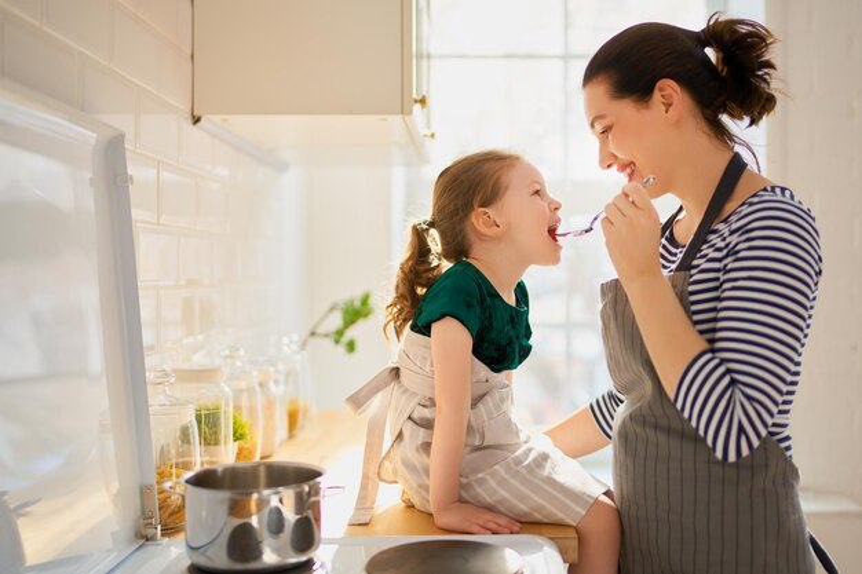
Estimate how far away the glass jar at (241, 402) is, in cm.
164.2
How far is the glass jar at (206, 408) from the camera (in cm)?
140.5
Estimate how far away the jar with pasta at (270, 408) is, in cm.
182.0
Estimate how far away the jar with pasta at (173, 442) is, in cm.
125.0
